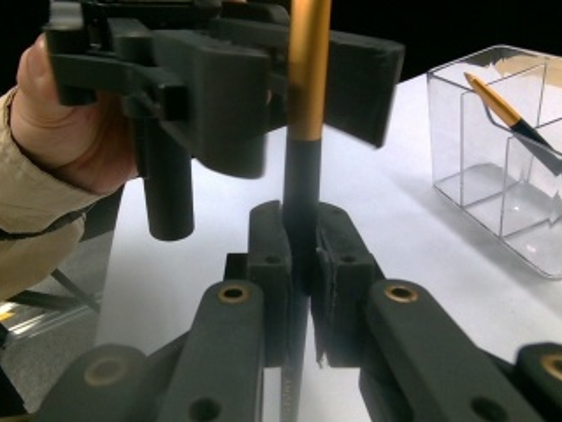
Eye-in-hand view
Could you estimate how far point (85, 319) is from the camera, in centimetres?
134.5 centimetres, roughly.
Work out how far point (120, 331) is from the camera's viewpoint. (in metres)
I'd say 0.290 metres.
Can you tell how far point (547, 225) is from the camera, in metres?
Maybe 0.219 metres.
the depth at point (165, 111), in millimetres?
79 millimetres from the camera.
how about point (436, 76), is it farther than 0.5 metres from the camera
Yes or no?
No
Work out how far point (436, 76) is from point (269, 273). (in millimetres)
That's roughly 251 millimetres.
